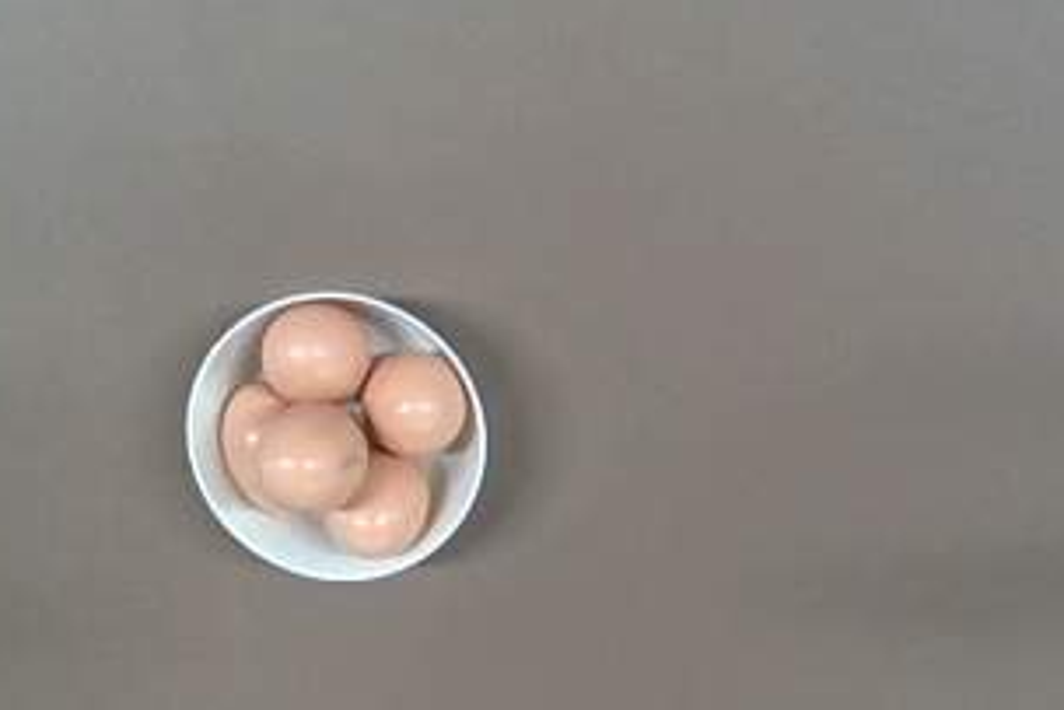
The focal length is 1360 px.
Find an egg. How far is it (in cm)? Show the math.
Location: (386, 512)
Edges: (353, 552), (419, 466)
Apparent span = √((419 - 353)² + (552 - 466)²) = 108 px
Physical span ≈ 4.3 cm
Depth = focal length · physical span / apparent span = 1360 · 4.3 / 108 = 54.1 cm
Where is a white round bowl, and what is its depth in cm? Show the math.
Location: (292, 540)
Edges: (187, 437), (484, 437)
Apparent span = 484 - 187 = 297 px
Physical span ≈ 12.0 cm
Depth = focal length · physical span / apparent span = 1360 · 12.0 / 297 = 54.9 cm
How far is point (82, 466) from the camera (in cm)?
59.2
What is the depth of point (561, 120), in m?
0.54
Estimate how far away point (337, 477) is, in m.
0.52
